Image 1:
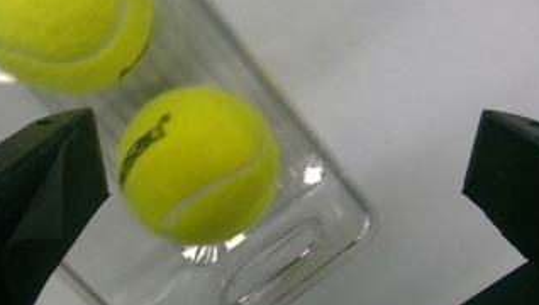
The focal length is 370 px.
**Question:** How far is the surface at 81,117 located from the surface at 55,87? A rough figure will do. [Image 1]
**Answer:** roughly 8 cm

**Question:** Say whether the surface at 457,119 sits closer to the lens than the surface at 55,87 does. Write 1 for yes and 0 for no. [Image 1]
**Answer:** 0

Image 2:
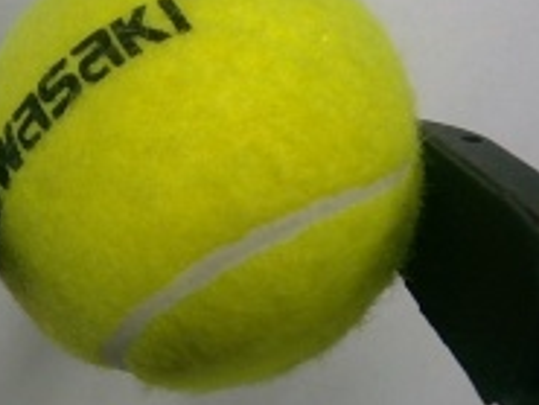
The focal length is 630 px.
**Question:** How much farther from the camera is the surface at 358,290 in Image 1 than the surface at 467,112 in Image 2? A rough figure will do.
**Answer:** 3 cm

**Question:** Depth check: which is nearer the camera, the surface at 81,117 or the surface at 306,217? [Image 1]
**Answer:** the surface at 81,117

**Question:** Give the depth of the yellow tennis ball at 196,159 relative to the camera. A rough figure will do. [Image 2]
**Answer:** roughly 6 cm

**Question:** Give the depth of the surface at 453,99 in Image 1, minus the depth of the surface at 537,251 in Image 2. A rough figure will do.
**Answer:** 12 cm

